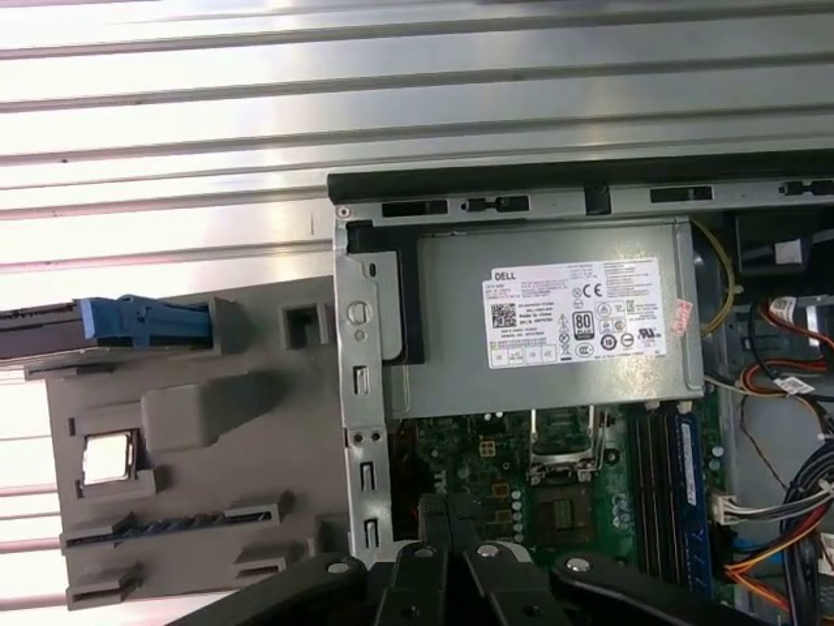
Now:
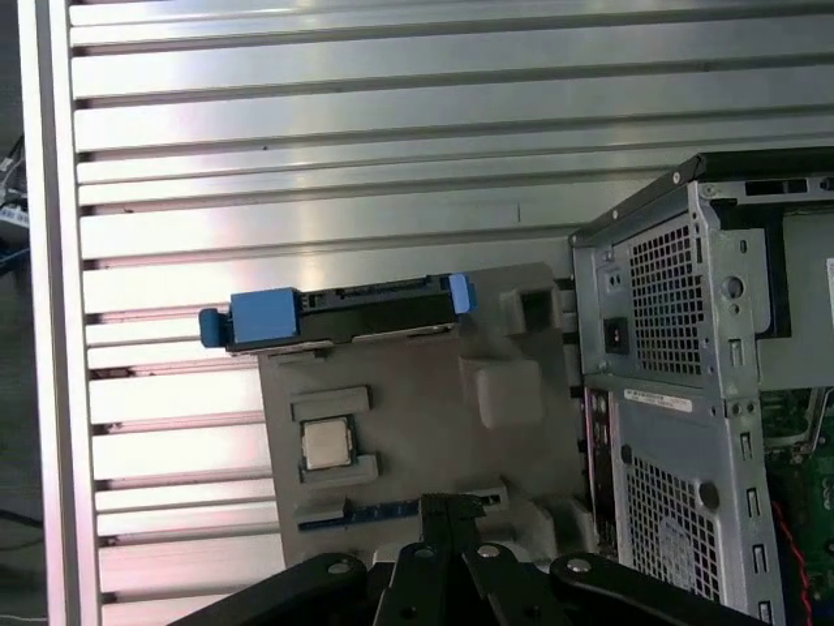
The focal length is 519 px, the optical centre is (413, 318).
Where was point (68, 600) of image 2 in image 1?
out of view
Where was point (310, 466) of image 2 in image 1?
[88, 481]
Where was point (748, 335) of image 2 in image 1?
[375, 362]
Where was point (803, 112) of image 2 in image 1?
[610, 122]
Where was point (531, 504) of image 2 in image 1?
[312, 520]
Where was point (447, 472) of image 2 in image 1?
[232, 487]
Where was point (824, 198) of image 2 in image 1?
[462, 220]
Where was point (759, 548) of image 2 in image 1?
hidden
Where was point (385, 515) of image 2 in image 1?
[159, 531]
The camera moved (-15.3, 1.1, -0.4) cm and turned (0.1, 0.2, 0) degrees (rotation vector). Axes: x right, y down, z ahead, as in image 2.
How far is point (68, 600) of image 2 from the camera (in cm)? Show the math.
Same point in image 1: out of view, so can't triangulate
Depth by eye ≈ 36.5 cm
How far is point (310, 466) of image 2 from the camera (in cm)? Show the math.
Same point in image 1: (88, 481)
Lens distortion: small
Corrected for the turn = (88, 481) rotated by (-0.1, -0.2, 0) degrees = (85, 482)
Shift in x = 85 − 310 = -225 px
Pixels from centre = 85 − 413 = -328 px
Depth = (focal length × move right − pixels from centre × move ahead) / shift = (519 × (-15.3) − (-328) × (-0.4)) / (-225) = (-7940.7 − 131.2) / (-225) = -8071.9 / (-225) = 35.9 cm
